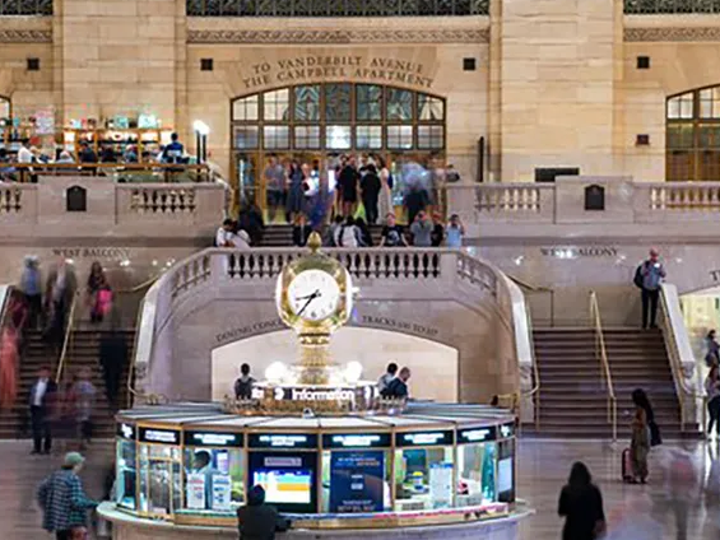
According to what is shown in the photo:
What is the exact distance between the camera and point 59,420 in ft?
92.3

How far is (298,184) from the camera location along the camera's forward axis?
37599 millimetres

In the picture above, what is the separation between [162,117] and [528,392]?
14604 millimetres

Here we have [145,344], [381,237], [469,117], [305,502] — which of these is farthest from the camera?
[469,117]

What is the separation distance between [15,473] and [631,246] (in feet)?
45.5

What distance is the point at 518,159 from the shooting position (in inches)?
1629

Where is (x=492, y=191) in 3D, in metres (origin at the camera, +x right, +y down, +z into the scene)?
(2.40, -1.42, 35.28)

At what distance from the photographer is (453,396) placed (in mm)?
33045

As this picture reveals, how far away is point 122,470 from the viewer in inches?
608

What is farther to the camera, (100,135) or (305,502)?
(100,135)

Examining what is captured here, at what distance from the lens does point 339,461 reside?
47.7ft

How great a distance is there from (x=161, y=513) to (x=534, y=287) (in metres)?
20.1

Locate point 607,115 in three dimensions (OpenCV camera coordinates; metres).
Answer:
(5.23, -3.27, 41.27)

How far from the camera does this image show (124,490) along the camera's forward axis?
1545 cm

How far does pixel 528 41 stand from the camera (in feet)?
136

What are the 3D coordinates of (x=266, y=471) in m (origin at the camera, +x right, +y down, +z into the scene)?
(-0.69, 1.51, 14.56)

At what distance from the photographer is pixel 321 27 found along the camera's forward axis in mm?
42138

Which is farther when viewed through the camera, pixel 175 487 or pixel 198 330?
pixel 198 330

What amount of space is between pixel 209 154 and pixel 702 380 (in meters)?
12.3

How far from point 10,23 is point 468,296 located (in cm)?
1450

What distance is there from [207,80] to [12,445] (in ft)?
51.6

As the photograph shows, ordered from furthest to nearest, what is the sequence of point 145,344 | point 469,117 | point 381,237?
point 469,117, point 381,237, point 145,344
